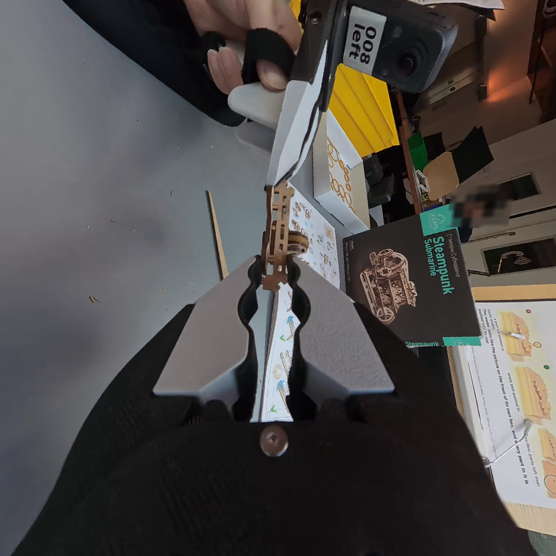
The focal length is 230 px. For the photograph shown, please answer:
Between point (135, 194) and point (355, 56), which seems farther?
point (355, 56)

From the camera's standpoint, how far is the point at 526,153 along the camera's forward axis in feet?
12.364

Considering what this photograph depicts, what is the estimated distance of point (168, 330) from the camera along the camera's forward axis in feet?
0.272

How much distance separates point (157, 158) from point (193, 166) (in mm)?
32

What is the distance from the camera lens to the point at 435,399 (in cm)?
6.2

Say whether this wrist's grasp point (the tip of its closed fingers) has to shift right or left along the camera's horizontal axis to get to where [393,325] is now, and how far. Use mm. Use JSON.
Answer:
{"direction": "right", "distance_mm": 175}

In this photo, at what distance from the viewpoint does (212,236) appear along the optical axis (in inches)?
8.48

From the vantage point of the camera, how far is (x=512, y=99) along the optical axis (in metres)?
4.215

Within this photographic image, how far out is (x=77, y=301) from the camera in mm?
134

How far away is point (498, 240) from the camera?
12.268ft

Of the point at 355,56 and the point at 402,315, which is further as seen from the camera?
the point at 402,315

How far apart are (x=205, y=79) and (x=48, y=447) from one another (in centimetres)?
29.5

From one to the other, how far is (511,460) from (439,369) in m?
1.035

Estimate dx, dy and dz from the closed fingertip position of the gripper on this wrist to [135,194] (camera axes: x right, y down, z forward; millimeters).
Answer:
(-102, -48, 17)

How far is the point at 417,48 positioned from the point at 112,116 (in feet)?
0.757

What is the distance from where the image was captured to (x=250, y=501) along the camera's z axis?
0.138ft

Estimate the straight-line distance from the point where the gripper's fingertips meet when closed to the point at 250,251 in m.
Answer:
0.102

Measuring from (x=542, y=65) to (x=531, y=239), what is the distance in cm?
313.1

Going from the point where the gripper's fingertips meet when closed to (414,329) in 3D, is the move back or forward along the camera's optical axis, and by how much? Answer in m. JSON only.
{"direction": "forward", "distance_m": 0.176}

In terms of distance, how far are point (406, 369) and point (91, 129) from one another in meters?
0.224

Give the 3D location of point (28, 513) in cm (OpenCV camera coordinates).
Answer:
(-11.5, 10.8, 10.7)

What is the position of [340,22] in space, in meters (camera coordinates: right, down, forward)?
(0.045, -0.184, 0.168)

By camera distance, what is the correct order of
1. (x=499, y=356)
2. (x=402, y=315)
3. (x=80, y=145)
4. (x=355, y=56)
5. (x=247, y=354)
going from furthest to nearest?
1. (x=499, y=356)
2. (x=402, y=315)
3. (x=355, y=56)
4. (x=80, y=145)
5. (x=247, y=354)

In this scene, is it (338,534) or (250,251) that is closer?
(338,534)

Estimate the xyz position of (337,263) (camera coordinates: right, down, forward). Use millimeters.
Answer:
(99, -25, 389)

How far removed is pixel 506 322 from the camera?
392 mm

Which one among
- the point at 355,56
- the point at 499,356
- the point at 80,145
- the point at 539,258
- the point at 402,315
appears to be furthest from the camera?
the point at 539,258
